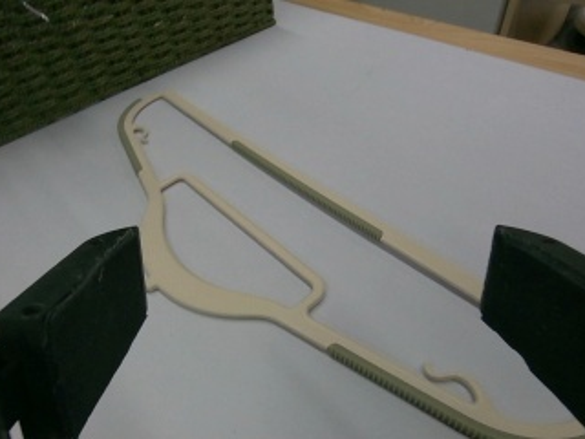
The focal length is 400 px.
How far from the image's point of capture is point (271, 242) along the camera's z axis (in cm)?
24.8

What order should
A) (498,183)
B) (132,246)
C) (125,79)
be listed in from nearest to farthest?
(132,246), (498,183), (125,79)

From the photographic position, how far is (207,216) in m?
0.27

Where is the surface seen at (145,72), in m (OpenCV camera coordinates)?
(-0.154, -0.154, 0.408)

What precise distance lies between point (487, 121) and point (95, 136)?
13.11 inches

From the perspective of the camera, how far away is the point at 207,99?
379 millimetres

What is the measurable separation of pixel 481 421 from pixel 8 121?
0.42 m

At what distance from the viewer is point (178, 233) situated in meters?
0.26

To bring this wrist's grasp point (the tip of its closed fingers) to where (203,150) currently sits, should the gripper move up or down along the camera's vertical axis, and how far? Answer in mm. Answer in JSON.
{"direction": "up", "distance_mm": 62}

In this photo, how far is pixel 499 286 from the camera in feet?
0.31

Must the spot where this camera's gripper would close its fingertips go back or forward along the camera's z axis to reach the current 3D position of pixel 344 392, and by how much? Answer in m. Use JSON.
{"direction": "forward", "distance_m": 0.071}

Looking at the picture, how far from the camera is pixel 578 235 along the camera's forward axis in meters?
0.24

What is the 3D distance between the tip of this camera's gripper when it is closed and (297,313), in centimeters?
10.9

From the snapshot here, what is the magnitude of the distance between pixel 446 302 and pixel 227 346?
0.384 ft

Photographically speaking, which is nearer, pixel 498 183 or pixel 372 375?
pixel 372 375

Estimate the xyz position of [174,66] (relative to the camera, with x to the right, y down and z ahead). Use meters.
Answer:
(-0.129, -0.167, 0.428)

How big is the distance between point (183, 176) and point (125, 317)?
0.745 ft

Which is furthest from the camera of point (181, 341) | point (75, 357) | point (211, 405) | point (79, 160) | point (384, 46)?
point (384, 46)

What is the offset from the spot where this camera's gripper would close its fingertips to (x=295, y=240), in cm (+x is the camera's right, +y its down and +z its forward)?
(-0.3, 0.7, 13.7)

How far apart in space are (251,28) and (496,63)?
0.27 m

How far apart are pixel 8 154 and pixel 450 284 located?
0.37 m

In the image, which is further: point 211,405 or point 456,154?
point 456,154

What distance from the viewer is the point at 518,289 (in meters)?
0.09

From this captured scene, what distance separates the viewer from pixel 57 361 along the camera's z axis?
6.1 centimetres

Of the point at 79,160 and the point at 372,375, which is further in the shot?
the point at 79,160

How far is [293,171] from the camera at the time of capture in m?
0.29

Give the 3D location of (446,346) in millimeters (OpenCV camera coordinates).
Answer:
(75, 62, 195)
